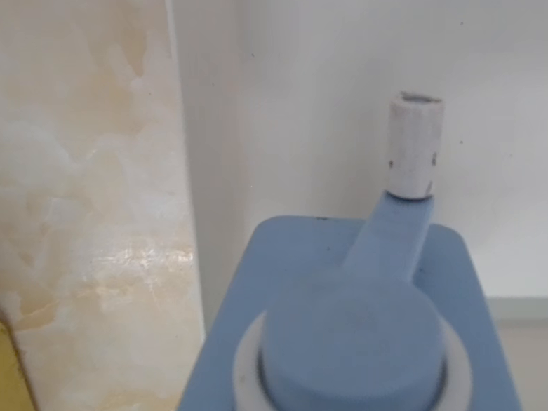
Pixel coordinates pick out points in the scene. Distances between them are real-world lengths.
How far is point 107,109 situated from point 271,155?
5.6cm

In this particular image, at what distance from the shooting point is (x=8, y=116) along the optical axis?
0.169 metres

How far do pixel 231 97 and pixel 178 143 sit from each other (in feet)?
0.082

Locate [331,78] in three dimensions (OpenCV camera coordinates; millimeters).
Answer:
(19, -39, 151)

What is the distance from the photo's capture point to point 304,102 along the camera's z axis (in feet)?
0.510

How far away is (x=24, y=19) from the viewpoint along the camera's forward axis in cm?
15.7

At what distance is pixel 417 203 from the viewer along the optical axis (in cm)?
9.8

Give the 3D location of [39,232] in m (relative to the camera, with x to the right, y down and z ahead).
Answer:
(-0.083, 0.009, 0.185)

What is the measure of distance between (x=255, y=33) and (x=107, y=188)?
2.92 inches

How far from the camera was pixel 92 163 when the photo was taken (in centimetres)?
17.3

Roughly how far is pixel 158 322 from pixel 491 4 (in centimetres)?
16.3

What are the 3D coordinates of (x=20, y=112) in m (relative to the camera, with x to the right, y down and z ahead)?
(-0.082, -0.029, 0.168)

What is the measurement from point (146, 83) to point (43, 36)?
3.3 cm

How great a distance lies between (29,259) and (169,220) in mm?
55

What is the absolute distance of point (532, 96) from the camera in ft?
0.480

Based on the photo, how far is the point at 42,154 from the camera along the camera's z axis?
174 millimetres

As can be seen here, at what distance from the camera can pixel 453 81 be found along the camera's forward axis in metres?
0.147

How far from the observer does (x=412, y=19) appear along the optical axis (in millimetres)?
142
